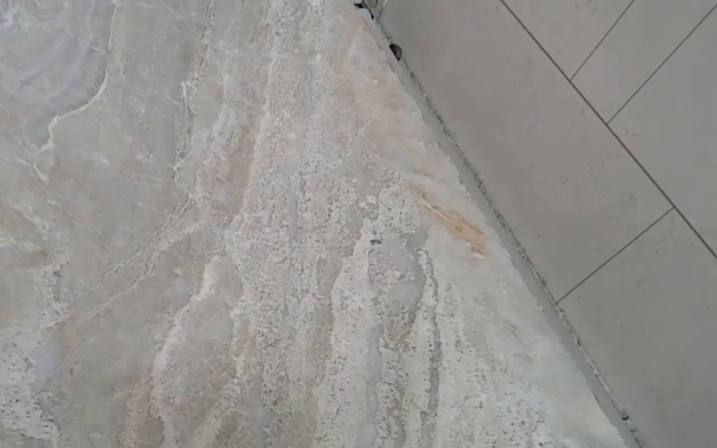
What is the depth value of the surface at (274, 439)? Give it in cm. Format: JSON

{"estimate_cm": 19.9}

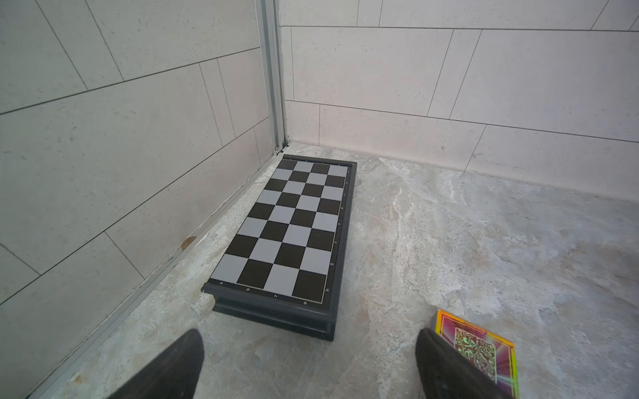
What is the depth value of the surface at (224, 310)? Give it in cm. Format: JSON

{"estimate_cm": 22.2}

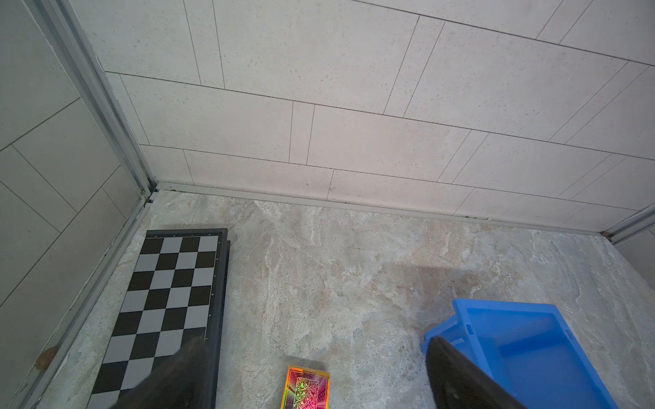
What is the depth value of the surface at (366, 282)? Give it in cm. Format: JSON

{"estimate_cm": 40.8}

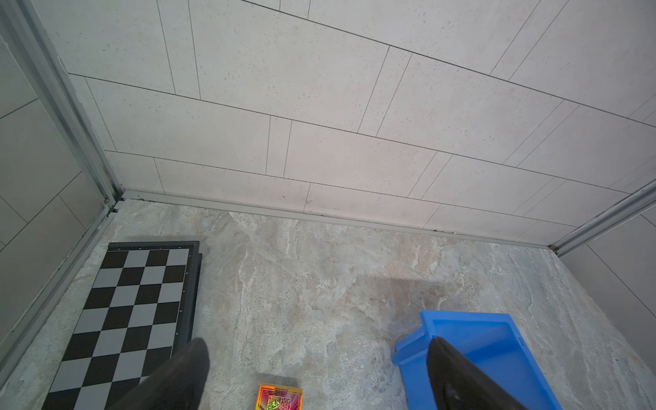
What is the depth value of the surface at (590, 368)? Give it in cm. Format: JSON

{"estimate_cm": 42.8}

